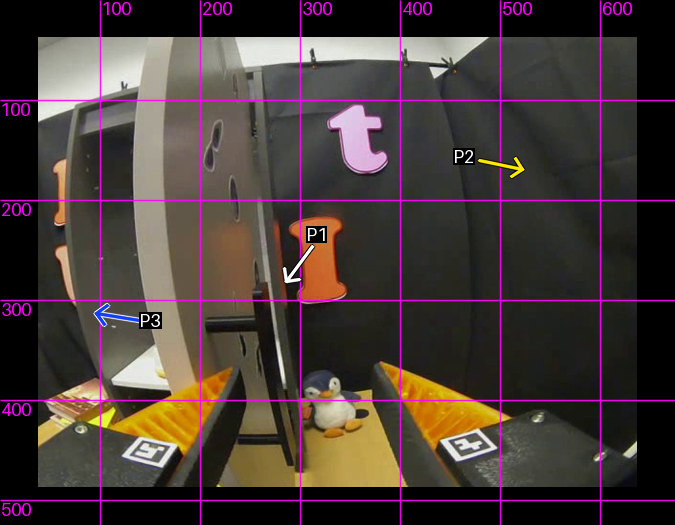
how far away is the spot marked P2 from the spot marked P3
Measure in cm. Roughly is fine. 120
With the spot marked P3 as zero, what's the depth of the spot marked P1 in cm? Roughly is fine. 52
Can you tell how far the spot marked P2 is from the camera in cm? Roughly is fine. 83
